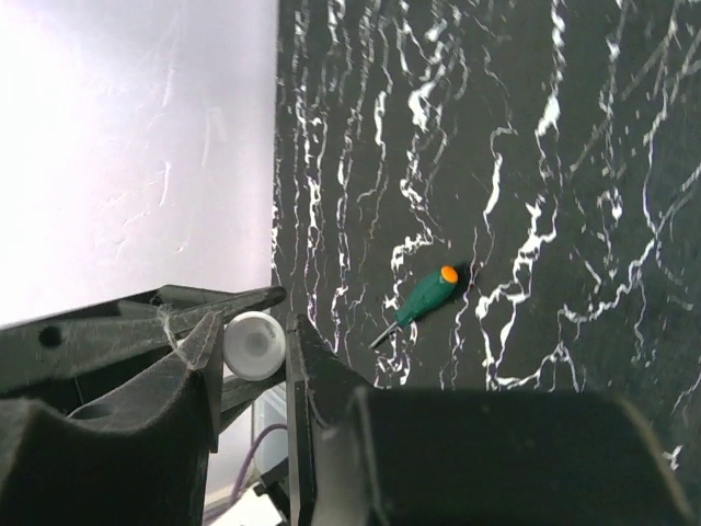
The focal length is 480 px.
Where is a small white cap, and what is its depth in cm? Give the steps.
Position in the image: (252, 339)
Edges: (254, 311), (254, 380)
Apparent span = 380 - 311 = 69 px
Actual span ~ 2.1 cm
Depth = focal length * actual span / apparent span = 480 * 2.1 / 69 = 14.6 cm
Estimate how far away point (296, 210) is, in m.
0.64
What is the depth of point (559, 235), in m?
0.35
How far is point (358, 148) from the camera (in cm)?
52.1
